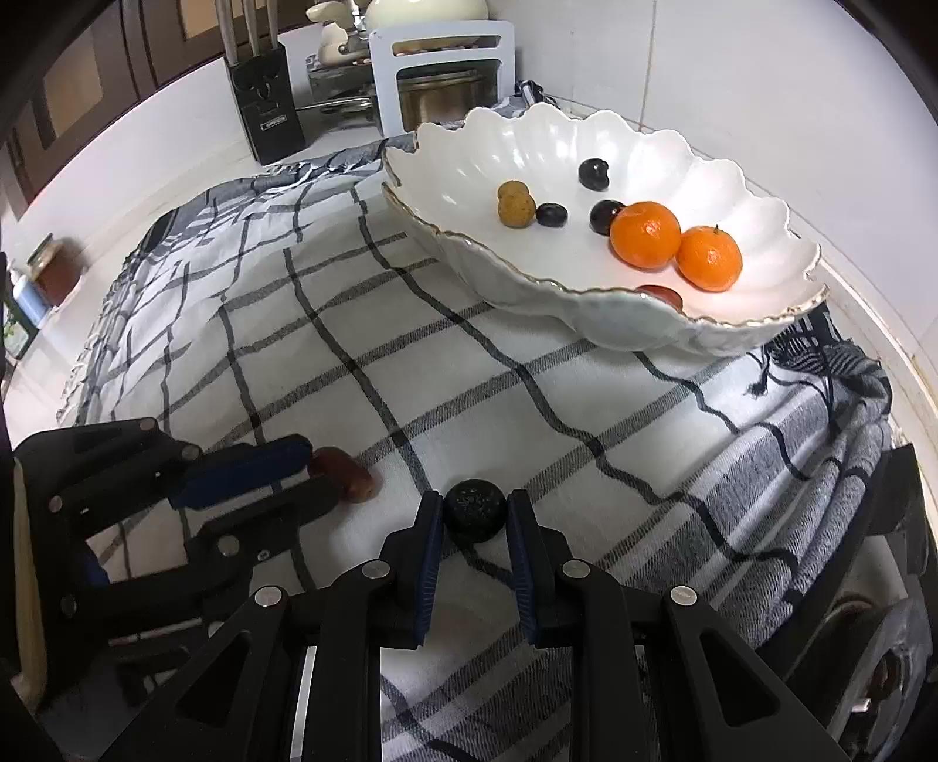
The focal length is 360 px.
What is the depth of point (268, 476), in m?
0.116
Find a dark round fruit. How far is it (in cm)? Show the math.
Position in the image: (473, 506)
Opposite edges: (474, 479), (474, 543)
Apparent size = 543 - 479 = 64 px
Actual size ~ 2.2 cm
Depth = focal length * actual size / apparent size = 360 * 2.2 / 64 = 12.4 cm
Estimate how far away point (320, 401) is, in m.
0.168
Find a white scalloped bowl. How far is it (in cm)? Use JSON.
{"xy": [564, 274], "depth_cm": 20.0}
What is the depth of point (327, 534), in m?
0.133
